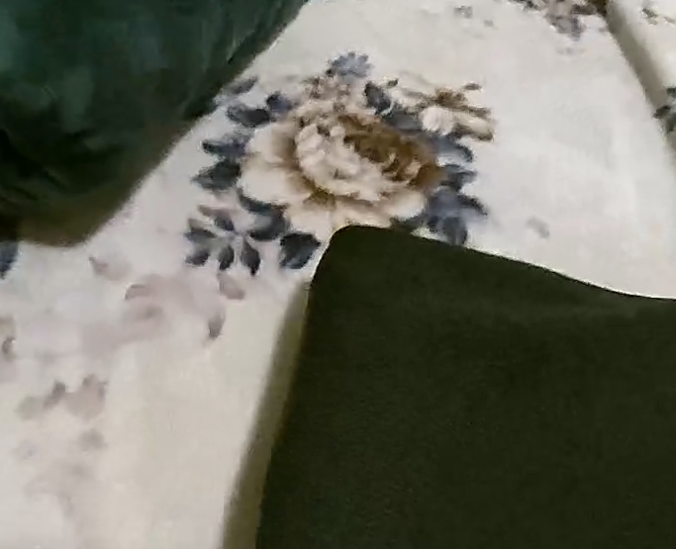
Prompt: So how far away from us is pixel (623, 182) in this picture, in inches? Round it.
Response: 12 inches

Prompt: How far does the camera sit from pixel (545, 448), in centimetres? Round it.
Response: 17 centimetres

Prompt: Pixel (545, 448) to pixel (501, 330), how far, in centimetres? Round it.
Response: 5 centimetres

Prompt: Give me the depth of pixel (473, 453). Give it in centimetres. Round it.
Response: 17 centimetres

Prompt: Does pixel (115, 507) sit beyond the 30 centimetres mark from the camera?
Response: No

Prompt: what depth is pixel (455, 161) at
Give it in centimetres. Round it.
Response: 30 centimetres

